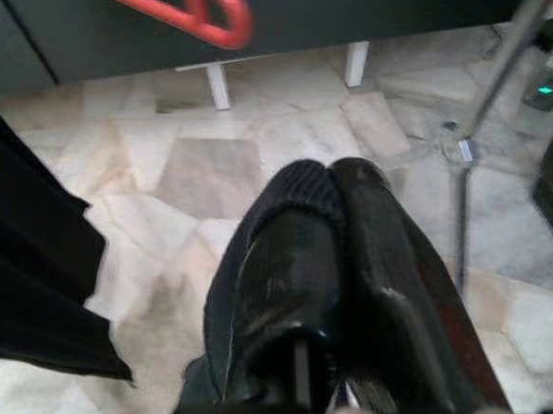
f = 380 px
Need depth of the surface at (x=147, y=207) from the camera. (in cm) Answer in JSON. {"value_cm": 94.5}
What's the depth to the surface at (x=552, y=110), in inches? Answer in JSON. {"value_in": 40.4}
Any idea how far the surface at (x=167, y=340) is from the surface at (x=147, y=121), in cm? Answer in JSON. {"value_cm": 62.8}
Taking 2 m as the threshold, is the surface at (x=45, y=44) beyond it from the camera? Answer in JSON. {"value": false}
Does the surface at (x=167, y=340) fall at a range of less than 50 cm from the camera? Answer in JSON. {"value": false}
